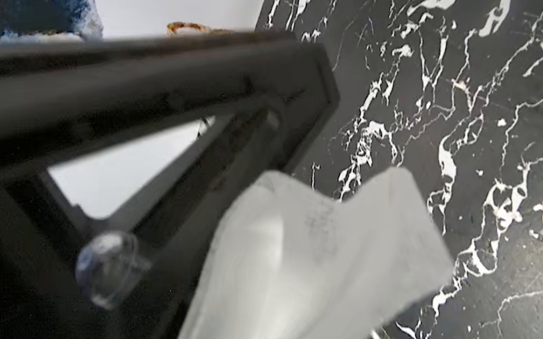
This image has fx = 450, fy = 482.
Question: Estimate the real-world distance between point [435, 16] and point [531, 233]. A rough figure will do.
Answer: 178 mm

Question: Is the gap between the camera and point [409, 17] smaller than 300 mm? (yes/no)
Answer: no

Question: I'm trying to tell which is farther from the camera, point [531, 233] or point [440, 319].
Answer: point [440, 319]

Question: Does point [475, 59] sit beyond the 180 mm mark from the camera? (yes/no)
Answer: yes

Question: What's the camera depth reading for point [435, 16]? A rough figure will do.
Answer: 367 mm

